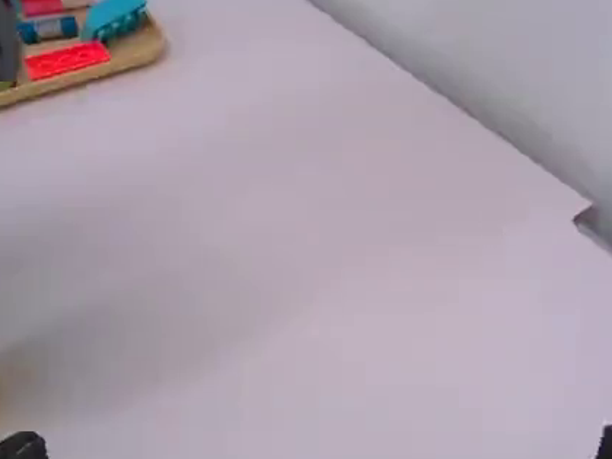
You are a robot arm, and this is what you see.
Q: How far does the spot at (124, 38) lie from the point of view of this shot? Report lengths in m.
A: 0.518 m.
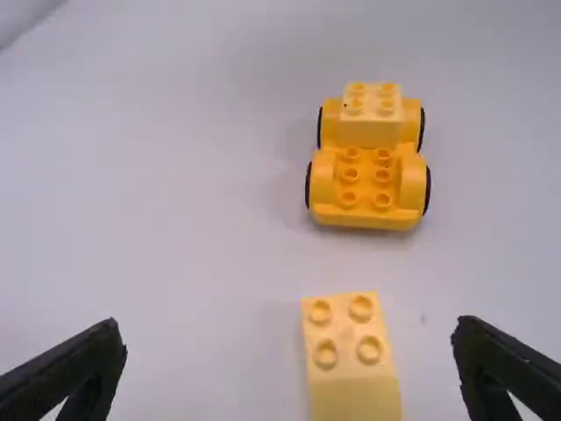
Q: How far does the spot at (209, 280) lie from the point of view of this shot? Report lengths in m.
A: 0.178 m.
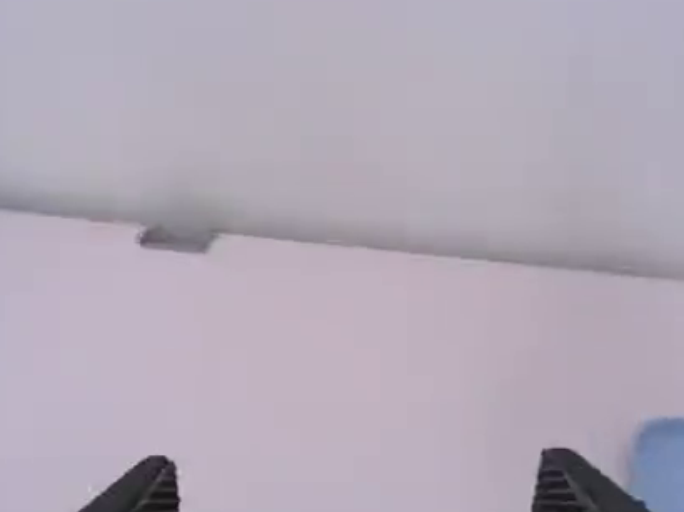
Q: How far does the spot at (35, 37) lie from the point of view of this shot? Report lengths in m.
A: 0.540 m.
